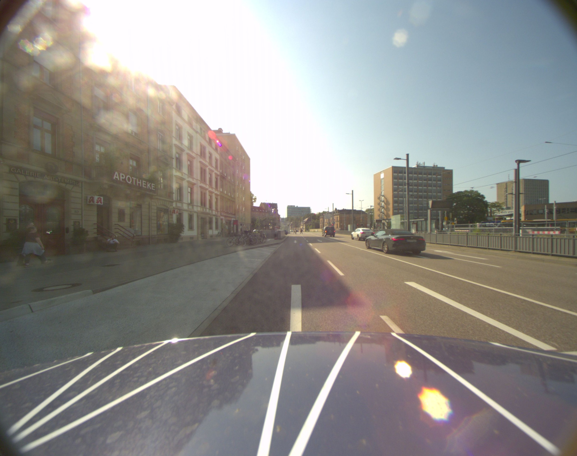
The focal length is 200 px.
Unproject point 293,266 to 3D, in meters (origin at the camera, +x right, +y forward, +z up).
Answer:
(0.17, 8.69, -1.56)

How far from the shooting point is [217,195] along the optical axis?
3442cm

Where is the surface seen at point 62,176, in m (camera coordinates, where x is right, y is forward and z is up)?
(-12.67, 11.30, 2.98)

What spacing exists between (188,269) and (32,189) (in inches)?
398

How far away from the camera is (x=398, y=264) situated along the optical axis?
8478 mm

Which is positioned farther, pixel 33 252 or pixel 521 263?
pixel 521 263

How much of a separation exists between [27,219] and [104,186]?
13.8 ft

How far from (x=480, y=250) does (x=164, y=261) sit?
699 inches

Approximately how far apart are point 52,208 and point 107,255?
3.63m

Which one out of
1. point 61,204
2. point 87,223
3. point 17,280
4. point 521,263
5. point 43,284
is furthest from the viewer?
point 87,223

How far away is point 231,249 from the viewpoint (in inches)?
576

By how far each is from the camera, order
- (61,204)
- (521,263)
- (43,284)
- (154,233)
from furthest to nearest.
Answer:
(154,233), (61,204), (521,263), (43,284)

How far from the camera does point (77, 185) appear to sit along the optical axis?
1214 centimetres

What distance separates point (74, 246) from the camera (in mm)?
12009

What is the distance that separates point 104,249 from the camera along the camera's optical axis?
13.4m

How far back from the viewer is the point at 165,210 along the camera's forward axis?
2081 cm

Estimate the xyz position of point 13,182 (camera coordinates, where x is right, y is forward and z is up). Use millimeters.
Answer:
(-12830, 9419, 2204)

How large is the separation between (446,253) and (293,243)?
15285mm

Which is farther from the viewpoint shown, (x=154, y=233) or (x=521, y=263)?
(x=154, y=233)

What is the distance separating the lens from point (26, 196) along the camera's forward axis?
10.1m

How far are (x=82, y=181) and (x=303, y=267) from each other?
14.5 meters

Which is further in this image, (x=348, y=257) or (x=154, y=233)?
(x=154, y=233)

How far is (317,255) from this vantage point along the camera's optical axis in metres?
11.9
